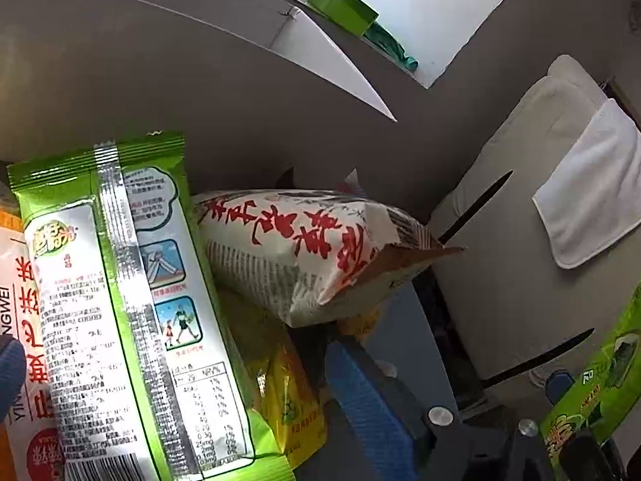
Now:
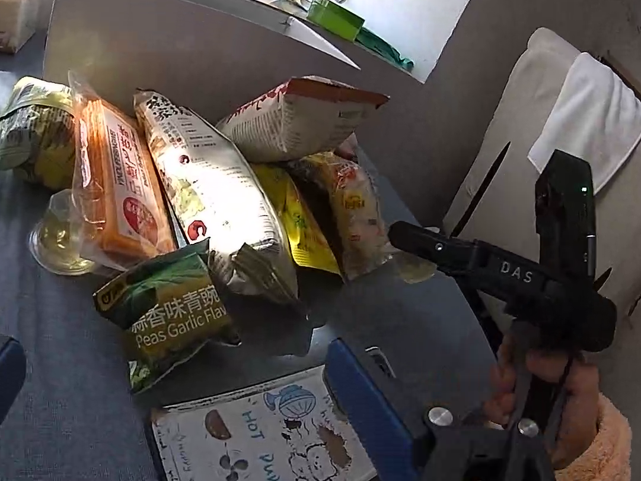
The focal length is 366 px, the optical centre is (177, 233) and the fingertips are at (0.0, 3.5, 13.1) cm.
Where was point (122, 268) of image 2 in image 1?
out of view
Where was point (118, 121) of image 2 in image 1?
[19, 250]
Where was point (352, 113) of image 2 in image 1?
[411, 279]
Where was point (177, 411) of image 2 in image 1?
out of view
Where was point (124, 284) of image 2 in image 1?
out of view
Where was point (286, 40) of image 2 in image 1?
[287, 66]
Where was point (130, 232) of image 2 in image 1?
out of view
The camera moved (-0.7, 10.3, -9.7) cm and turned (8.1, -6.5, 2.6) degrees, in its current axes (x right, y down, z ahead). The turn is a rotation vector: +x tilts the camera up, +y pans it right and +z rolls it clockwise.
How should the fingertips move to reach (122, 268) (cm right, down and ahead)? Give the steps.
Match in image 1: out of view, so can't triangulate
Depth by eye: about 16.9 cm
Right of the camera = (x - centre x) * depth / focal length = (122 - 177) * 16.9 / 366 = -2.5 cm
Down from the camera = (y - centre y) * depth / focal length = (268 - 233) * 16.9 / 366 = 1.6 cm
Offset = (right, down, depth) - fingertips = (-2.5, 1.6, 16.9) - (0.0, 3.5, 13.1) = (-2.5, -1.9, 3.8) cm
Between the fingers? no
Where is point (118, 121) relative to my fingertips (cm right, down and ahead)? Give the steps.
Match in image 1: (19, 250)
Lens distortion: small
With the camera's turn undone = (19, 250) rotated by (-8.1, 6.5, -2.6) degrees = (66, 307)
Shift in y = 307 - 121 = 186 px
Pixels from centre = 307 - 233 = 74 px
Depth = (focal length * move down - pixels from centre * move ahead) / shift = (366 * 10.3 - 74 * (-9.7)) / 186 = (3769.8 - (-717.8)) / 186 = 4487.6 / 186 = 24.1 cm
Right of the camera: about -4.1 cm
Down from the camera: about -7.7 cm
Offset = (right, down, depth) - fingertips = (-4.1, -7.7, 24.1) - (0.0, 3.5, 13.1) = (-4.1, -11.2, 11.0) cm
Between the fingers? no
